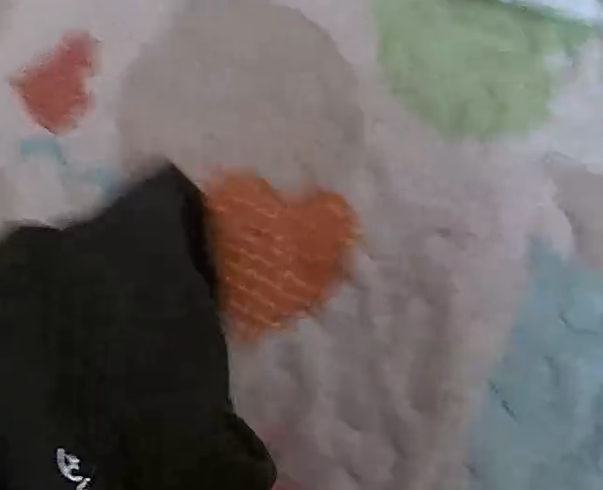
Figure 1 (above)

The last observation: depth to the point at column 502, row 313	14 cm.
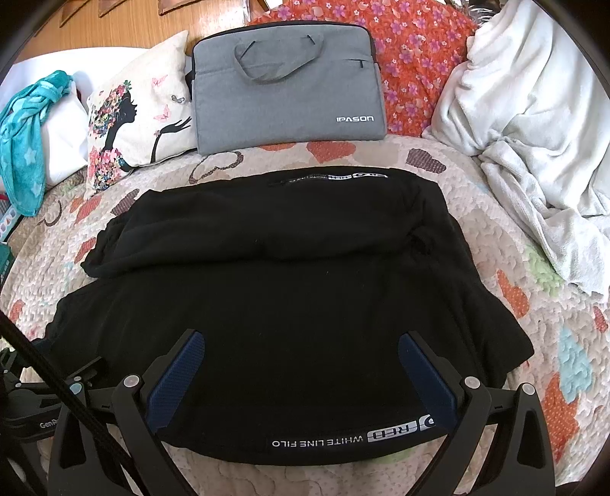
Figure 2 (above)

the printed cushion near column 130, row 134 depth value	35 cm.
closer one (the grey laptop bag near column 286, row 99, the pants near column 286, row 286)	The pants.
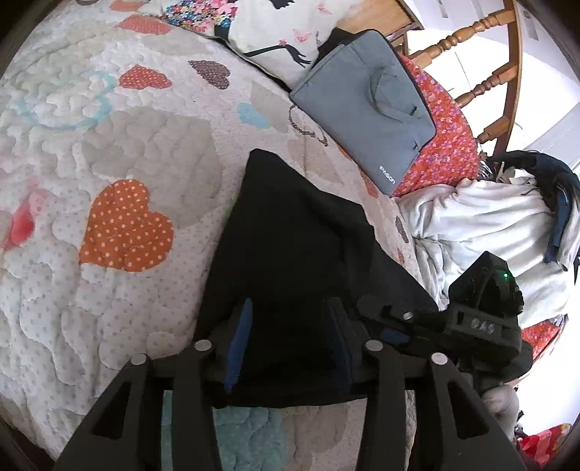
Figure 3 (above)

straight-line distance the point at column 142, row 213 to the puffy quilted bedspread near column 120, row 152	5 cm.
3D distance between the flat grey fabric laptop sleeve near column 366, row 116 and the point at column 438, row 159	35 cm.
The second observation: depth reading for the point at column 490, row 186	28 cm.
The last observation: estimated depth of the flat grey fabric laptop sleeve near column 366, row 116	42 cm.
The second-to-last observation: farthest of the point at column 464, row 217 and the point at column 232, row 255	The point at column 464, row 217.
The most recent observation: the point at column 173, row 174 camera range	13 cm.
